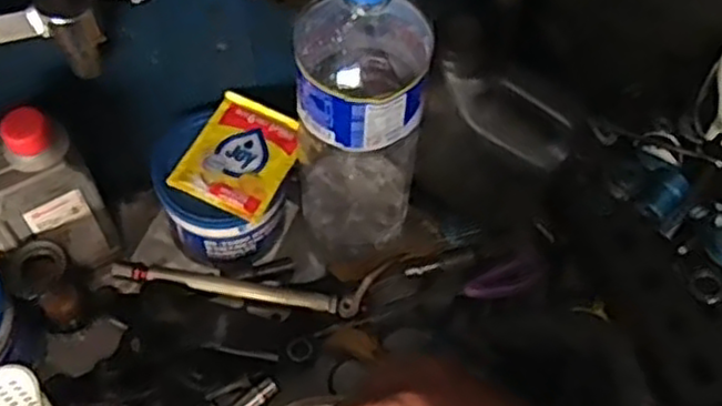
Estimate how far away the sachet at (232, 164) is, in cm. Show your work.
Opposite edges: (270, 107), (210, 205)
True span ≈ 9.1 cm
Apparent span = √((270 − 210)² + (205 − 107)²) = 115 px
Focal length ≈ 780 px
Distance from the camera = focal length × true span / apparent span = 780 × 9.1 / 115 = 61.7 cm
